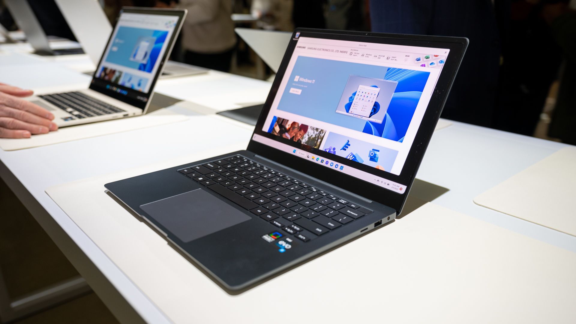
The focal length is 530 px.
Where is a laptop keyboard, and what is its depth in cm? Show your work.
Location: (276, 196)
Edges: (181, 169), (352, 220)
Apparent size = √((352 − 181)² + (220 − 169)²) = 178 px
Physical size ≈ 19.9 cm
Distance from the camera = focal length × physical size / apparent size = 530 × 19.9 / 178 = 59.3 cm
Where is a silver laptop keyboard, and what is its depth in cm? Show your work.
Location: (80, 104)
Edges: (38, 96), (122, 111)
Apparent size = √((122 − 38)² + (111 − 96)²) = 85 px
Physical size ≈ 15.6 cm
Distance from the camera = focal length × physical size / apparent size = 530 × 15.6 / 85 = 97.3 cm
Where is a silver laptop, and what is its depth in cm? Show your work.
Location: (121, 70)
Edges: (61, 126), (180, 10)
Apparent size = √((180 − 61)² + (126 − 10)²) = 166 px
Physical size ≈ 30.8 cm
Distance from the camera = focal length × physical size / apparent size = 530 × 30.8 / 166 = 98.3 cm
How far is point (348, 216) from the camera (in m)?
0.552
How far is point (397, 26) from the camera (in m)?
1.018
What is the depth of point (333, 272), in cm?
49.6
